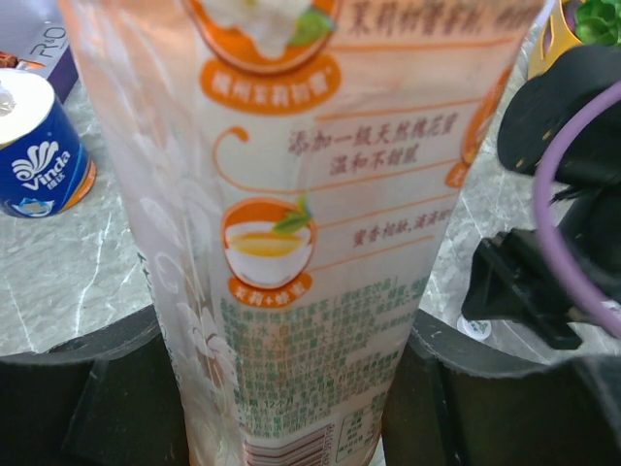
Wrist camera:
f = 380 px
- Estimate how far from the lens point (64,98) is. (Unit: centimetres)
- The camera is 48.3 cm from point (64,98).
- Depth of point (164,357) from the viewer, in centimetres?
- Close to 8.4 cm.
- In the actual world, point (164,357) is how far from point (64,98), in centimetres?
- I get 52.9 cm.
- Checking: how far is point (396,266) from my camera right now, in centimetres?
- Roughly 6.3 cm from the viewpoint.
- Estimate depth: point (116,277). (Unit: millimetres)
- Somewhere near 367 mm.
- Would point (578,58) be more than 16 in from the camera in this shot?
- No
